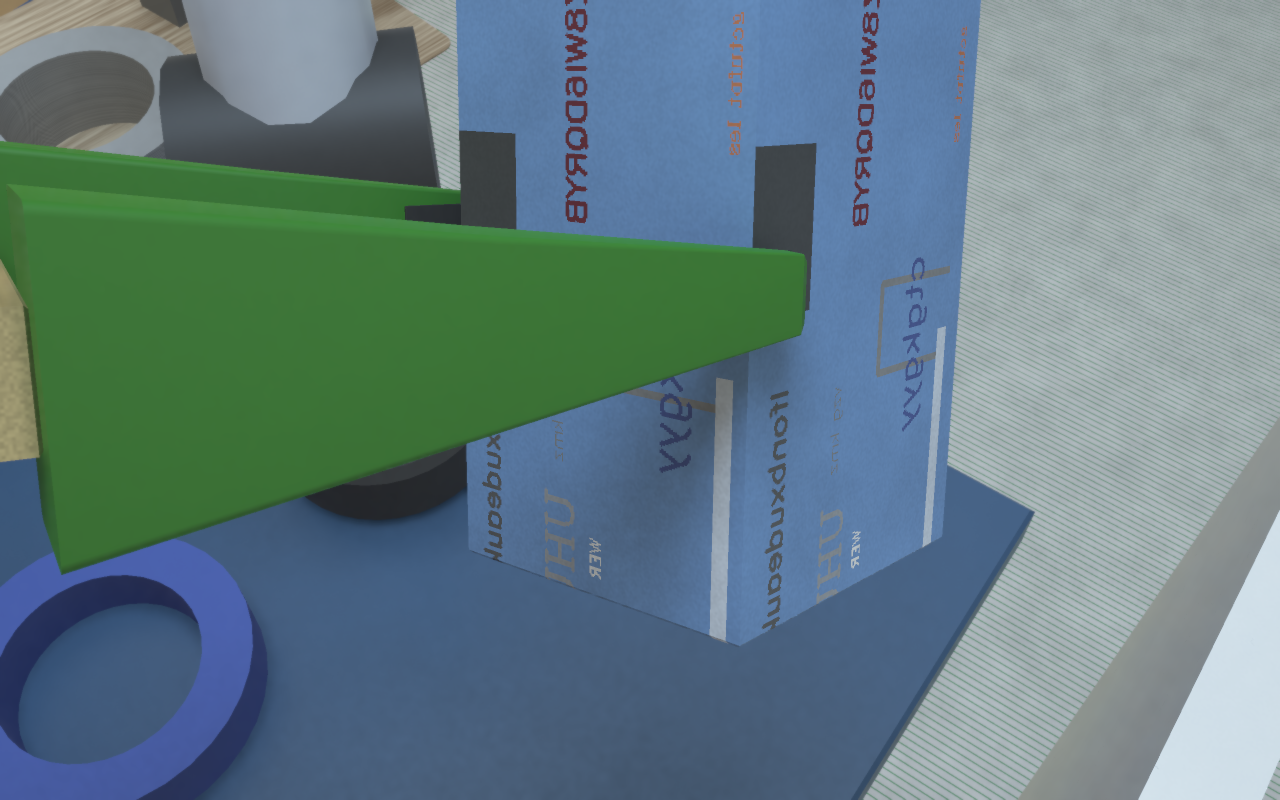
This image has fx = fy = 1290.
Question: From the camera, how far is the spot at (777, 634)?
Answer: 51.5 centimeters

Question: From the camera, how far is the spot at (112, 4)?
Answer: 75.1 centimeters

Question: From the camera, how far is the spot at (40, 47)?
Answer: 65.5 centimeters

